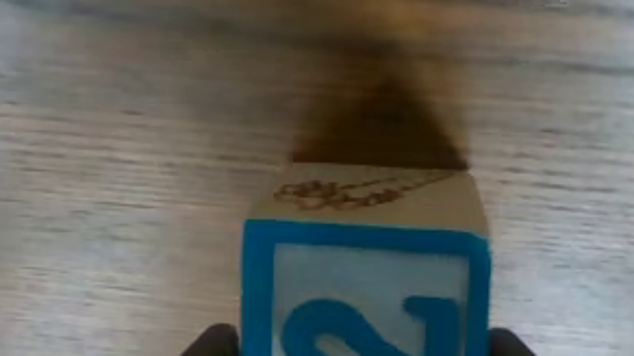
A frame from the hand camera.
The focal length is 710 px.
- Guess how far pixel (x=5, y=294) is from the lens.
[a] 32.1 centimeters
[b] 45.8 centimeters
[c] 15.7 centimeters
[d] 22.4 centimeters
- c
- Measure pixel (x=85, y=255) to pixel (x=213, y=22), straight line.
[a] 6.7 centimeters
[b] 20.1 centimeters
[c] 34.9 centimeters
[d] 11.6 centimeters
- a
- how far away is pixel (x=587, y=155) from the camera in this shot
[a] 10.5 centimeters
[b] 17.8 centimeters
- a
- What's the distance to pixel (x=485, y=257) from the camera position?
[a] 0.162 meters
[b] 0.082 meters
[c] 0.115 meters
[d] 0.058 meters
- b
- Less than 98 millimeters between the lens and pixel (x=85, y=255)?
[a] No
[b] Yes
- a
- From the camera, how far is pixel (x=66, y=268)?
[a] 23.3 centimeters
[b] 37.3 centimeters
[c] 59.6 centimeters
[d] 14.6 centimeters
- d
